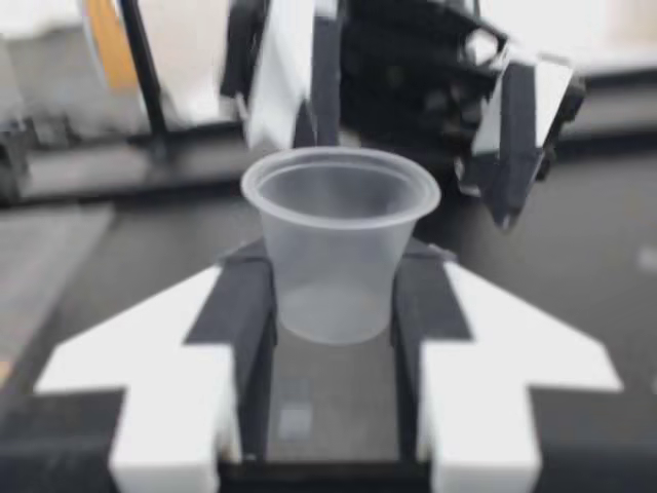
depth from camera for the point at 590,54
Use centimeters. About 88.5 cm.
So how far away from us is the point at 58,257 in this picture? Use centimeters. About 61.9 cm.
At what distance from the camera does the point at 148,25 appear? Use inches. About 32.5 in.
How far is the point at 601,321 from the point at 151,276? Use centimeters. About 35.6 cm.
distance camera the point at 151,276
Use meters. About 0.560 m.
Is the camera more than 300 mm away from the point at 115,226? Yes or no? Yes.
